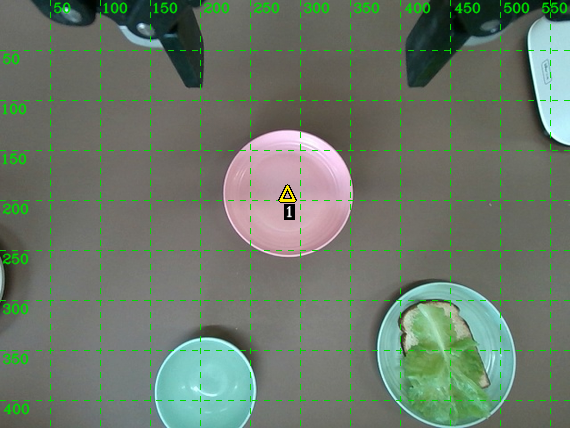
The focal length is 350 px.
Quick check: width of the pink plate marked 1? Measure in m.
I'd put it at 0.196 meters.
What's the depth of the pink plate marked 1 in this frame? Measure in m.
0.551 meters, roughly.
